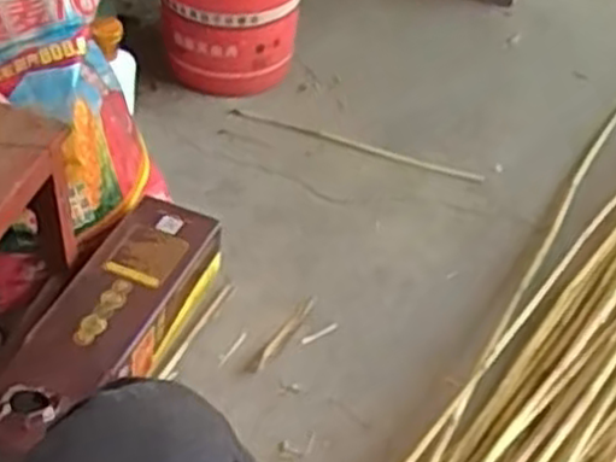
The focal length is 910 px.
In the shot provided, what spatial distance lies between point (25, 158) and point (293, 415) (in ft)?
1.445

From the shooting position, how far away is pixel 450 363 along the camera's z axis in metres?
1.148

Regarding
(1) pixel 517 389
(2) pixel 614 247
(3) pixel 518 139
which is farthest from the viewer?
(3) pixel 518 139

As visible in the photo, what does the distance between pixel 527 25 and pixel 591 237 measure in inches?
25.57

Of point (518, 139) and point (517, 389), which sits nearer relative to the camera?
point (517, 389)

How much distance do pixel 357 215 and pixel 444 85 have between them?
296 millimetres

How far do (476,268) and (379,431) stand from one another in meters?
0.307

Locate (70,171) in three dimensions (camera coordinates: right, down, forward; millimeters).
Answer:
(-293, -73, 1110)

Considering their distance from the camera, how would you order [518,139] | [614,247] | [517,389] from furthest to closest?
1. [518,139]
2. [614,247]
3. [517,389]

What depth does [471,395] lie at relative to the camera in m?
1.083

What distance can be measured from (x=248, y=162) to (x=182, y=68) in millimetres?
242

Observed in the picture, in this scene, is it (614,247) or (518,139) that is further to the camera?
(518,139)

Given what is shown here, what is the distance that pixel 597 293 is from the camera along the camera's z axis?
1.172 metres

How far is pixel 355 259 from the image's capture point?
129.3 centimetres

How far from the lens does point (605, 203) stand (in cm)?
133.1

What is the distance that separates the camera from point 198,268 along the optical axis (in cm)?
115.3

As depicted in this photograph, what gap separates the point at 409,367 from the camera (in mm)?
1151

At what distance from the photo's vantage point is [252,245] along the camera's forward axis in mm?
1311

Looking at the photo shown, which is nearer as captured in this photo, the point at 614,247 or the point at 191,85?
the point at 614,247

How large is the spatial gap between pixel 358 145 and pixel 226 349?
43.9cm

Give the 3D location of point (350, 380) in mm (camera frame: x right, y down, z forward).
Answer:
(52, 185, 1138)

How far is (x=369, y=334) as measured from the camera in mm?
1200

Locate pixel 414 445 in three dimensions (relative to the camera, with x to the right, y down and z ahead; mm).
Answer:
(120, 244, 1049)
